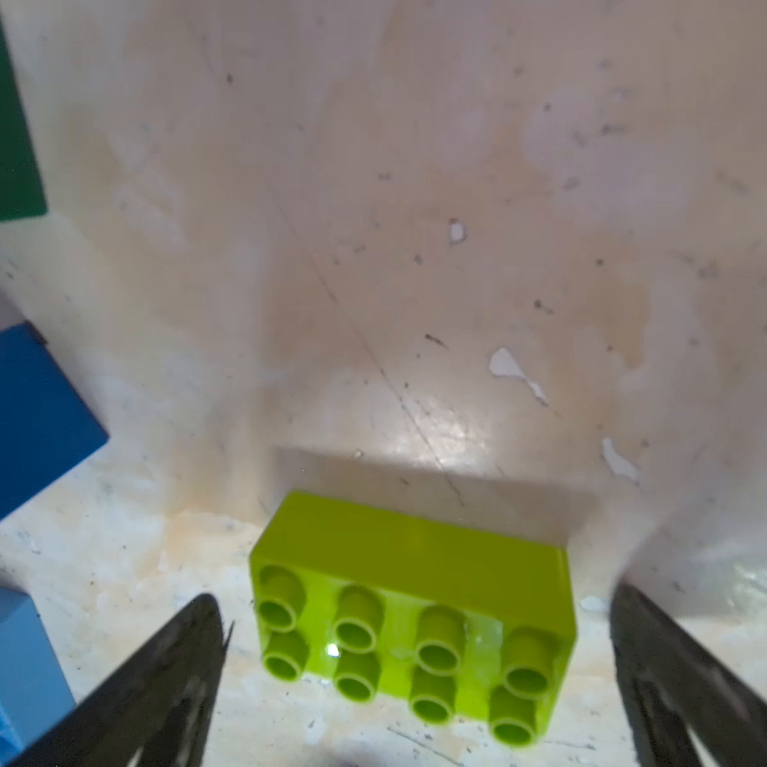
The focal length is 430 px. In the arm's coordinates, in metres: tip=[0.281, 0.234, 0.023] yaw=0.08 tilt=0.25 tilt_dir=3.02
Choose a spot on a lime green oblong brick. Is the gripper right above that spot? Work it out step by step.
Lime green oblong brick: at (413, 611)
Spot straight below the gripper: (419, 616)
Gap right in the image: about 0.001 m
Gap up in the image: about 0.011 m
Image right, in the arm's axes = (cos(yaw), sin(yaw)) = (cos(0.08), sin(0.08)) = (0.997, 0.080)
Image up, in the arm's axes = (-sin(yaw), cos(yaw)) = (-0.080, 0.997)
Move = gap right * image right + gap up * image up = 0.001 * (0.997, 0.080) + 0.011 * (-0.080, 0.997) = (0.000, 0.011) m
New position = tip + move = (0.281, 0.234) + (0.000, 0.011) = (0.281, 0.245) m
Distance to move = sqrt(0.000^2 + 0.011^2) = 0.011 m
Lined up (within 0.02 m)? 0.011 < 0.02, so yes
